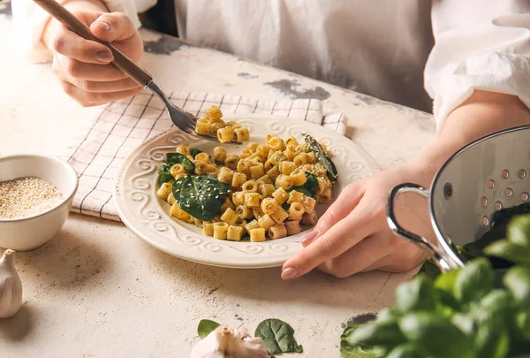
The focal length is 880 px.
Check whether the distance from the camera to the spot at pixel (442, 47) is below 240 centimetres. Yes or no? yes
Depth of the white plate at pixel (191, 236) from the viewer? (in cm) 83.5
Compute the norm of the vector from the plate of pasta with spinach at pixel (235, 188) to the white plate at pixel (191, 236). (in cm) 9.1
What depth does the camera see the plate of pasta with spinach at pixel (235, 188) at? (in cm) 90.4
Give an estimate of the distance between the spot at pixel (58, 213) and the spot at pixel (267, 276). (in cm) 20.3
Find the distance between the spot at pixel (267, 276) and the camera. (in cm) 82.4
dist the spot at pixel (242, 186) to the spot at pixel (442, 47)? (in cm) 28.5
